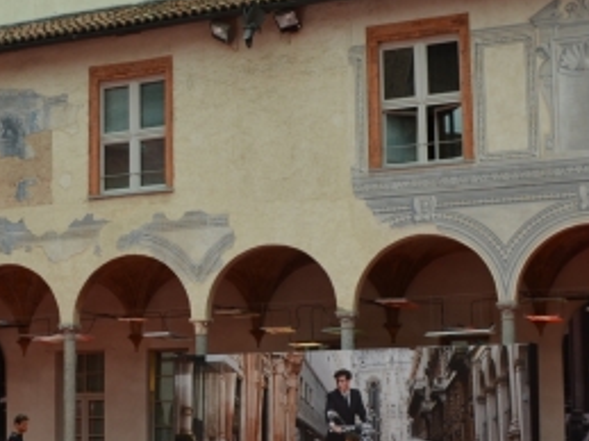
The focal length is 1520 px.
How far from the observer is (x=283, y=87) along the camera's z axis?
23638mm

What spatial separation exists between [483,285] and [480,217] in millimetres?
3376

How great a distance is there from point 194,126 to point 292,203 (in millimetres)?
2146

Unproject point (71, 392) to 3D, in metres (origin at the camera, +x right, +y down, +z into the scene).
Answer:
(-3.71, 2.86, 25.08)

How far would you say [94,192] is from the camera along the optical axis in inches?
980

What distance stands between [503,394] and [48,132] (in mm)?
8990

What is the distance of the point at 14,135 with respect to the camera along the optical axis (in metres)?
25.6

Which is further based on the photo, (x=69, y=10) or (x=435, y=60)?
(x=69, y=10)

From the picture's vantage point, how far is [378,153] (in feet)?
75.7

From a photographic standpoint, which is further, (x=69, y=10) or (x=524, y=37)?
(x=69, y=10)

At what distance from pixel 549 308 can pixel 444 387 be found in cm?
397

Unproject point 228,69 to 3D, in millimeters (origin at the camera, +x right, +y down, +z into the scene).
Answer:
(-1045, -2385, 24086)

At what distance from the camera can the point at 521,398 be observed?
2116 centimetres

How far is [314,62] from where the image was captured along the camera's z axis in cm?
2349

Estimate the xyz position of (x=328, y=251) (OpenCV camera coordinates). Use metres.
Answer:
(0.51, 0.47, 23.11)

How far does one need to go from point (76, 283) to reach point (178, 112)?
10.8 ft

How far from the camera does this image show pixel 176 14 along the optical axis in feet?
78.2

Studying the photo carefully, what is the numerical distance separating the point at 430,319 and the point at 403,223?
3531 mm

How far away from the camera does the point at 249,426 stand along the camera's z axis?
22.9 metres

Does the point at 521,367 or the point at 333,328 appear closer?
the point at 521,367

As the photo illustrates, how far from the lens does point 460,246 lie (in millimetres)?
24857
